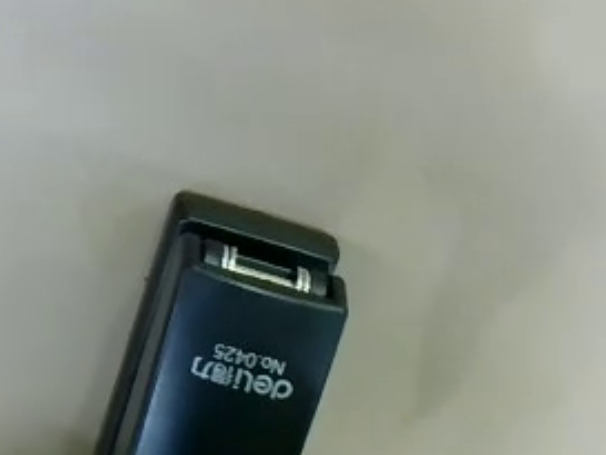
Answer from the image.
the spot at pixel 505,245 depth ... 161 mm.
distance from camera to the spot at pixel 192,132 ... 146 mm.
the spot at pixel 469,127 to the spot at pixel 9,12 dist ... 88 mm.
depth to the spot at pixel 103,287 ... 154 mm.
